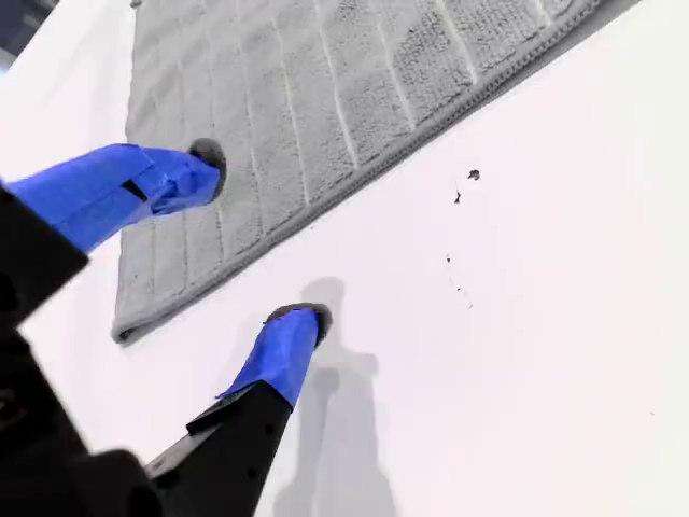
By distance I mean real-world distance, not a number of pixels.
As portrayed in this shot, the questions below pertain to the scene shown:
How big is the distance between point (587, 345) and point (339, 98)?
14.3 centimetres

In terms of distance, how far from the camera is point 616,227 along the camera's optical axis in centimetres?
12.7

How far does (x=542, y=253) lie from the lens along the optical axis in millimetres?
137

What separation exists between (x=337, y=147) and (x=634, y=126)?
0.358ft

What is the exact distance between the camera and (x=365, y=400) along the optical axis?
15.8cm

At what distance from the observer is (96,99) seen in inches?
17.76

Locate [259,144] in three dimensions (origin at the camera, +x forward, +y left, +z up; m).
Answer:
(0.239, 0.043, 0.056)

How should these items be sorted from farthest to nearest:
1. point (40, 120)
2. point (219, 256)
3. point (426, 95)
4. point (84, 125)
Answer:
point (40, 120), point (84, 125), point (219, 256), point (426, 95)

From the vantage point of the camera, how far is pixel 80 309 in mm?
303

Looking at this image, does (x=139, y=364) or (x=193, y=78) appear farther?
(x=193, y=78)

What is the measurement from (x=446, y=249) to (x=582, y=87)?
0.062 metres

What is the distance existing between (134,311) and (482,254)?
19.2 cm

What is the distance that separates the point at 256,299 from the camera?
20.5 centimetres

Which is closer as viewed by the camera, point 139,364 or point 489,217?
point 489,217

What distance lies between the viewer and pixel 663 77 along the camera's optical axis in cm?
13.1

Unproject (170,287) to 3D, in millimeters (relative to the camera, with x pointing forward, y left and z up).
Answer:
(244, 89, -14)

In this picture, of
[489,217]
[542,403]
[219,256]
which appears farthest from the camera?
[219,256]

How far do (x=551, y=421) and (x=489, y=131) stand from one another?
9.1cm

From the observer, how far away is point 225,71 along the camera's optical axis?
28.6cm

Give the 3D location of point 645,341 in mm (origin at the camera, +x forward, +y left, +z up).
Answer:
(115, -70, -20)

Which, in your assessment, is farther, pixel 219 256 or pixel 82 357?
pixel 82 357

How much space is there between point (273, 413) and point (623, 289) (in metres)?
0.090

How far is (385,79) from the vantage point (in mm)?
199
